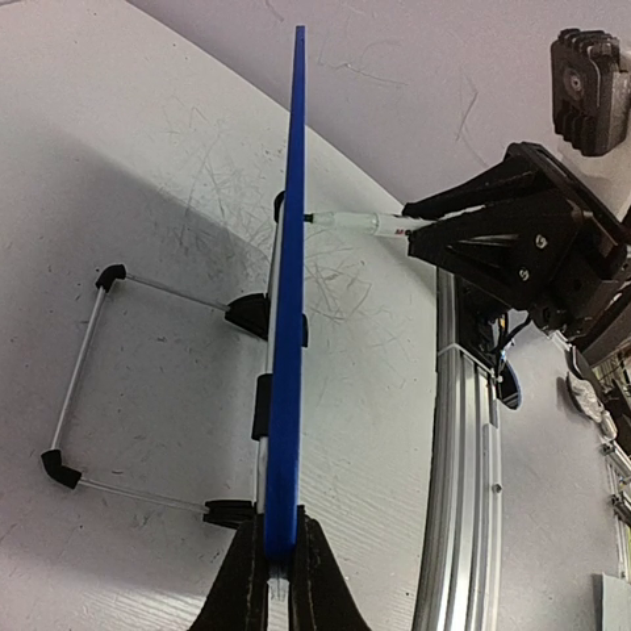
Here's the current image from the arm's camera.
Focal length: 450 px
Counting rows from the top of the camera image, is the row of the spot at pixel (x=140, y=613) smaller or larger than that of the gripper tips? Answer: Larger
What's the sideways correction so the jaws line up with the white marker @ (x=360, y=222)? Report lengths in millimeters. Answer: Right: 33 millimetres
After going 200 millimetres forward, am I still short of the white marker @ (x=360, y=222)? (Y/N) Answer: N
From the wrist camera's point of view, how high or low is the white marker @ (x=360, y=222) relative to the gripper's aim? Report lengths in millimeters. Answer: Up: 38 millimetres
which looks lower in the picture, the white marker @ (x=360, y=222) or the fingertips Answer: The fingertips
